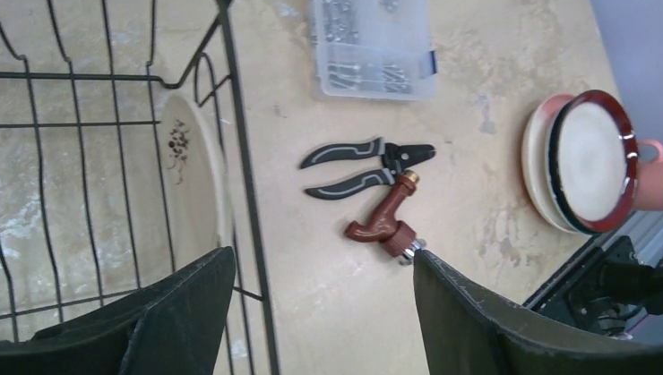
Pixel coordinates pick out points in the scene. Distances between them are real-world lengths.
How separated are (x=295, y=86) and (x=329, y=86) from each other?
41 mm

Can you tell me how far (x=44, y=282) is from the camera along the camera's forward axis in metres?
0.298

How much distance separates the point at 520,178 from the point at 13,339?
0.585m

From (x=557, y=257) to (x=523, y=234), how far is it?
0.086m

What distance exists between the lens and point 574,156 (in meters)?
0.532

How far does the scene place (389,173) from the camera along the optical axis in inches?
17.18

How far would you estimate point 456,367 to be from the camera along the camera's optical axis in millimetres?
92

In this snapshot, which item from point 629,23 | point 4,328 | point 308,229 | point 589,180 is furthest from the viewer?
point 629,23

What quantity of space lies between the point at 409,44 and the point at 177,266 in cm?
33.6

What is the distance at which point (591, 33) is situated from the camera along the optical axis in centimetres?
66.5

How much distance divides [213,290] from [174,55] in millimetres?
296

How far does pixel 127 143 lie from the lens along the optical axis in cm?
33.1

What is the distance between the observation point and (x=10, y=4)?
304 mm

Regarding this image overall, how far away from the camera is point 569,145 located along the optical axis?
52.7cm

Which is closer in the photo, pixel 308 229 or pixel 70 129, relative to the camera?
pixel 70 129

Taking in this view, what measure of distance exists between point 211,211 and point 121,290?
145 millimetres

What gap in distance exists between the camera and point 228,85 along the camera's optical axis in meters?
0.373

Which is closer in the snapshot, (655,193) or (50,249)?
(50,249)

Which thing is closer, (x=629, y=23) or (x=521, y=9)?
(x=521, y=9)

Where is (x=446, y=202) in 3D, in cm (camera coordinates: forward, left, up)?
(48.5, -14.6, -1.9)

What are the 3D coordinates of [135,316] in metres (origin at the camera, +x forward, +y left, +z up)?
(0.083, 0.042, -0.028)

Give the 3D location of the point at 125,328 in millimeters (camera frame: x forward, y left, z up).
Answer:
(76, 40, -28)

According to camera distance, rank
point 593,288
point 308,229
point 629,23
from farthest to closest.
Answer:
point 629,23 → point 593,288 → point 308,229
